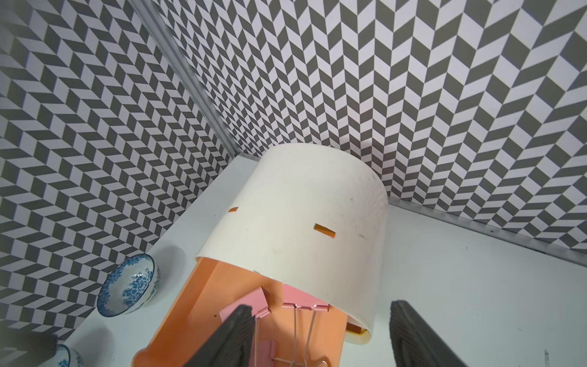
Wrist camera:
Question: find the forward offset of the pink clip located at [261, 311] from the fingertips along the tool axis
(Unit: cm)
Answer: 8.0 centimeters

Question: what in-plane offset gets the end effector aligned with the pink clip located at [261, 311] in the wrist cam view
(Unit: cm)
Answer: 5.1 centimeters left; 11.8 centimeters down

